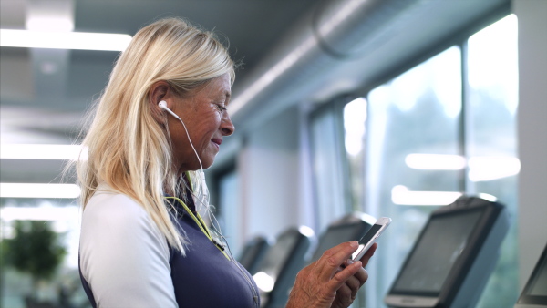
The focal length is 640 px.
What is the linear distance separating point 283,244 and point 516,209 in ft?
6.47

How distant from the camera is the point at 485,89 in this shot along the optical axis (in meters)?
4.72

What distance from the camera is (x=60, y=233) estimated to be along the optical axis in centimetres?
1282

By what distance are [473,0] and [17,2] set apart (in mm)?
3541

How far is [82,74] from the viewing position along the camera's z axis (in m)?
7.33

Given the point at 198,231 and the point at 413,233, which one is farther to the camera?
the point at 413,233

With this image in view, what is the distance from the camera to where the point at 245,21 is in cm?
585

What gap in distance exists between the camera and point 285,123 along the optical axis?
866cm

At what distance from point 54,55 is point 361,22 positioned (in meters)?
3.10

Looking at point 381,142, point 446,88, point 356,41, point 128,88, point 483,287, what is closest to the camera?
point 128,88

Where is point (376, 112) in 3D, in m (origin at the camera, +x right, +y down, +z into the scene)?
(1.07, -0.43, 6.66)

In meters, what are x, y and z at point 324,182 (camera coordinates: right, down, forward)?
(0.63, 0.36, 7.94)

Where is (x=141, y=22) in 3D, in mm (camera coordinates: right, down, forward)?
(-1189, -1189, 5770)

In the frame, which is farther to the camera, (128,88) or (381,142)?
(381,142)

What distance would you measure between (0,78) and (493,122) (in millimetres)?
5216

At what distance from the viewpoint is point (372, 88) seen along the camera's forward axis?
677 centimetres

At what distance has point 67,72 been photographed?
7.17 meters

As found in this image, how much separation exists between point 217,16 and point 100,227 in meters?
4.75

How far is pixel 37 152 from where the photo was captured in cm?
994

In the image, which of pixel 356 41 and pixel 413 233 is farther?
pixel 413 233

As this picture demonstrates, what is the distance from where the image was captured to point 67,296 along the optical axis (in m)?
10.8

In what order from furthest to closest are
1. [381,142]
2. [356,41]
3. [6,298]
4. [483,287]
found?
1. [6,298]
2. [381,142]
3. [356,41]
4. [483,287]

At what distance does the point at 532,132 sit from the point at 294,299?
7.18 ft
